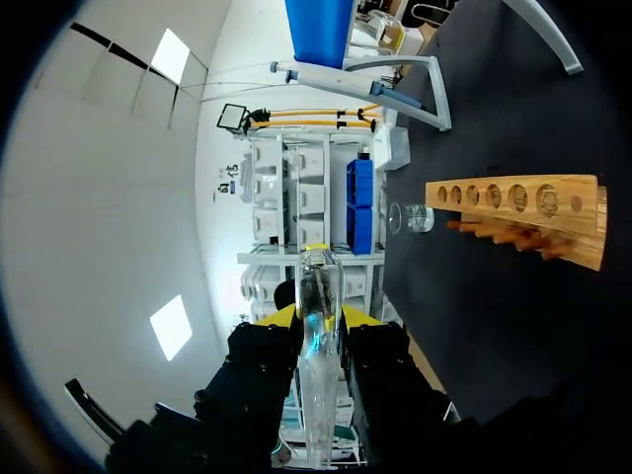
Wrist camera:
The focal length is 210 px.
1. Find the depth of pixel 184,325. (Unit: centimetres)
~191.1 centimetres
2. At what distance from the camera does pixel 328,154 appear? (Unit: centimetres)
~171.7 centimetres
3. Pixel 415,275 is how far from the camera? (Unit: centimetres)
~47.7 centimetres
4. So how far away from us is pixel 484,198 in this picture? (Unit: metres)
~0.143 metres
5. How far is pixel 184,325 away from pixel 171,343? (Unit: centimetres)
~33.2 centimetres
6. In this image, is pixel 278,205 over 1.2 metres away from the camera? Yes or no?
yes
